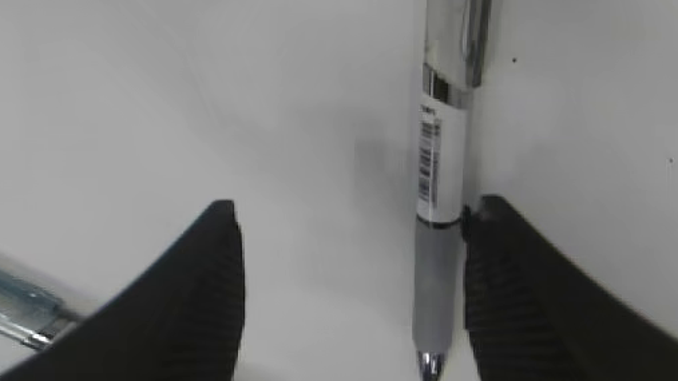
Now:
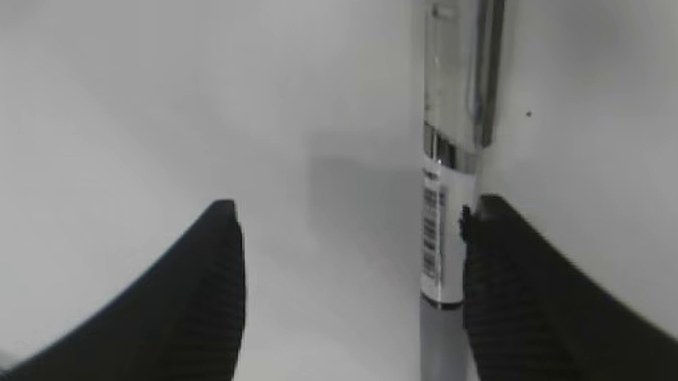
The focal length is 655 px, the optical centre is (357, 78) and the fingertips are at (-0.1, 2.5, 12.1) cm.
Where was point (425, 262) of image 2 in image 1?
[421, 188]
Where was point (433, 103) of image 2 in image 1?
[432, 46]
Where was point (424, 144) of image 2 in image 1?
[422, 83]
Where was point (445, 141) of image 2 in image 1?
[442, 79]
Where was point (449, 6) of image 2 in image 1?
out of view
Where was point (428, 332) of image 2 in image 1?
[422, 250]
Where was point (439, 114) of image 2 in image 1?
[436, 55]
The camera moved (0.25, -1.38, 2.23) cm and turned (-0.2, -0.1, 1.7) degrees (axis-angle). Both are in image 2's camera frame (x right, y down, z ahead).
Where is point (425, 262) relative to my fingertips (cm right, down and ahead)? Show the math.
Match in image 1: (421, 188)
Lens distortion: small
Corrected for the turn = (421, 188) rotated by (0.2, 0.1, -1.7) degrees = (425, 184)
Parallax in y = 184 − 262 = -78 px
Pixels from centre = 184 − 78 = 106 px
Depth = (focal length × move down − pixels from centre × move ahead) ÷ parallax = (655 × (-1.38) − 106 × 2.23) ÷ (-78) = (-903.9 − 236.38) ÷ (-78) = -1140.28 ÷ (-78) = 14.6 cm
Right of the camera = (x − centre x) × depth ÷ focal length = (425 − 357) × 14.6 ÷ 655 = 1.5 cm
Down from the camera = (y − centre y) × depth ÷ focal length = (262 − 78) × 14.6 ÷ 655 = 4.1 cm
From the fingertips = (right, down, depth) − fingertips = (1.5, 4.1, 14.6) − (-0.1, 2.5, 12.1) = (1.6, 1.6, 2.5) cm
Between the fingers? no
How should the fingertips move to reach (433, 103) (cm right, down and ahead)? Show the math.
Match in image 1: (432, 46)
Lens distortion: small
Corrected for the turn = (432, 46) rotated by (0.2, 0.1, -1.7) degrees = (432, 41)
Parallax in y = 41 − 103 = -62 px
Pixels from centre = 41 − 78 = -37 px
Depth = (focal length × move down − pixels from centre × move ahead) ÷ parallax = (655 × (-1.38) − (-37) × 2.23) ÷ (-62) = (-903.9 − (-82.51)) ÷ (-62) = -821.39 ÷ (-62) = 13.2 cm
Right of the camera = (x − centre x) × depth ÷ focal length = (433 − 357) × 13.2 ÷ 655 = 1.5 cm
Down from the camera = (y − centre y) × depth ÷ focal length = (103 − 78) × 13.2 ÷ 655 = 0.5 cm
From the fingertips = (right, down, depth) − fingertips = (1.5, 0.5, 13.2) − (-0.1, 2.5, 12.1) = (1.6, -2.0, 1.1) cm
Between the fingers? no
